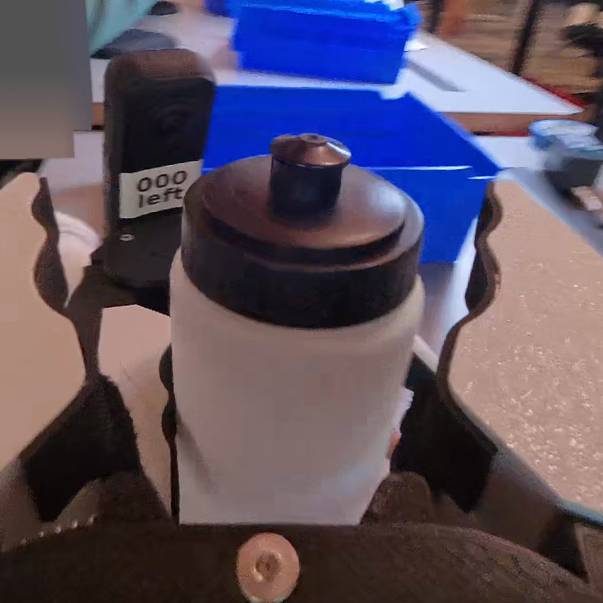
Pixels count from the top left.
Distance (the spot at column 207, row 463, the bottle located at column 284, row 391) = 1.6 inches
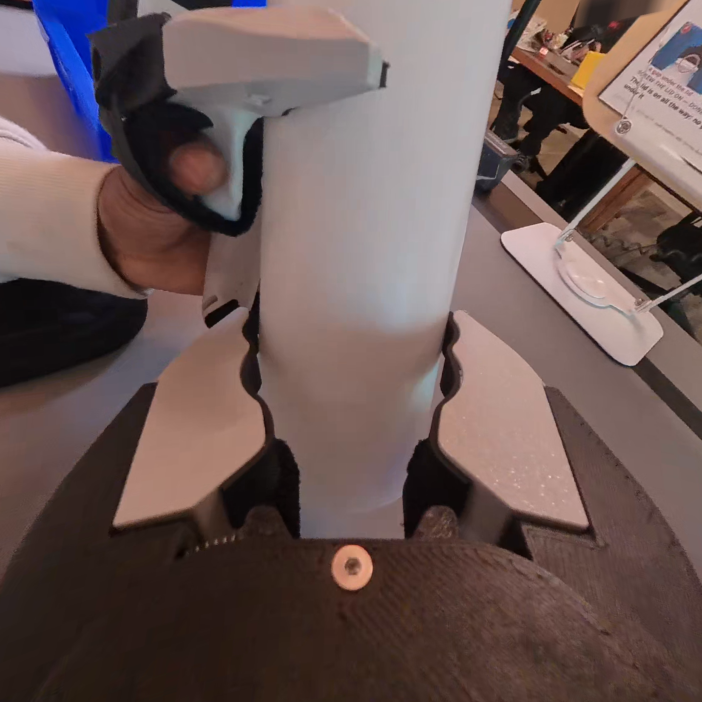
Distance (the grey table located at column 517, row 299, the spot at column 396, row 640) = 16.3 inches
